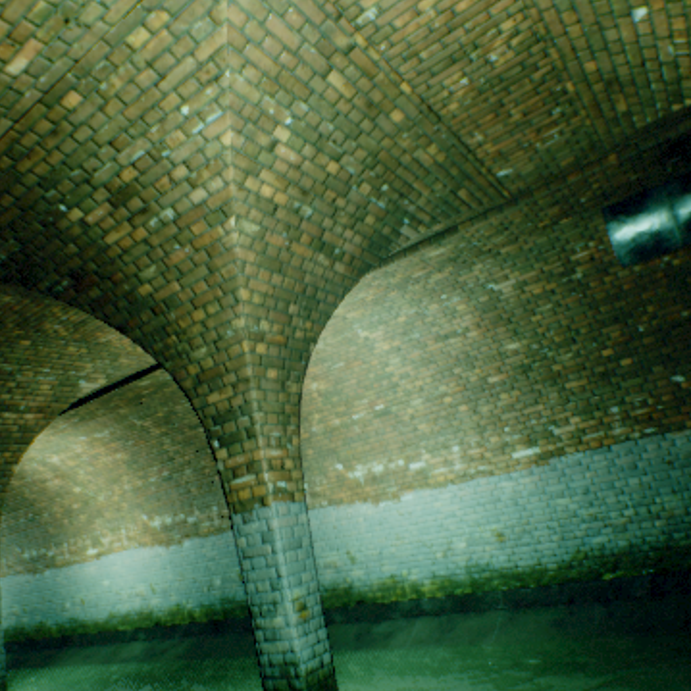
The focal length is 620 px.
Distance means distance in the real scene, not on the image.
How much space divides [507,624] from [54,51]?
26.1 ft

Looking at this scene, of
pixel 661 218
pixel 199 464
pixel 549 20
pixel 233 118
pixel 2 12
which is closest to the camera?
pixel 2 12

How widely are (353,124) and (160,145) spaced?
4.47 feet

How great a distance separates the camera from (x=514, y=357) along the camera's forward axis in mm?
8615

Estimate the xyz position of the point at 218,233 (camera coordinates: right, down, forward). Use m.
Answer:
(-0.92, -0.77, 4.44)

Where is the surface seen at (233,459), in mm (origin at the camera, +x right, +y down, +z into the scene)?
(-923, 944, 4902)

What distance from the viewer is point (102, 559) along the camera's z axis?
42.8ft

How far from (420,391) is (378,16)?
6.11 metres

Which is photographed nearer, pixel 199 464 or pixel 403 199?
pixel 403 199

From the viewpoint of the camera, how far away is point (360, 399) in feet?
31.9

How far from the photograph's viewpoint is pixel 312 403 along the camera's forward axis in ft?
32.9

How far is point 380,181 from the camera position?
5.22 m

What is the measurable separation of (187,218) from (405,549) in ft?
22.2

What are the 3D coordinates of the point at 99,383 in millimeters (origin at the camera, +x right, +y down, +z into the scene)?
(-3473, 565, 8383)

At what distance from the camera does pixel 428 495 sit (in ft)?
30.6

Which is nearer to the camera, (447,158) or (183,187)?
(183,187)

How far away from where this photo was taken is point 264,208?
4517 mm

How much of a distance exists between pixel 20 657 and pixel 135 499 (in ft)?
18.7

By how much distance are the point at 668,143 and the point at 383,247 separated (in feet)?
8.67

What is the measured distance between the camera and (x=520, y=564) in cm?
849

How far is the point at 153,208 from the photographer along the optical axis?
442 centimetres

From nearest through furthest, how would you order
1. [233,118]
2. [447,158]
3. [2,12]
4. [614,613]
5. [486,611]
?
[2,12] < [233,118] < [447,158] < [614,613] < [486,611]

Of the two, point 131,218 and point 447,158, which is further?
point 447,158
